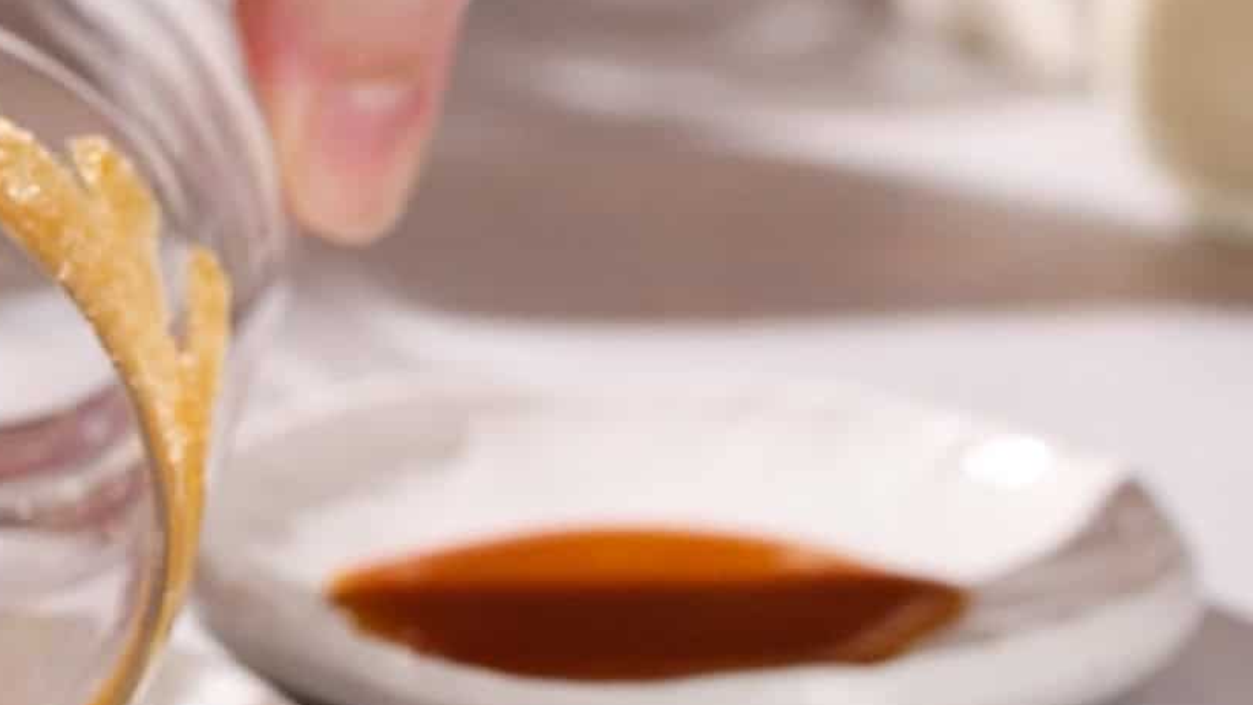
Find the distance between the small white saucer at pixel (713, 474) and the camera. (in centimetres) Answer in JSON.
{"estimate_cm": 73.0}
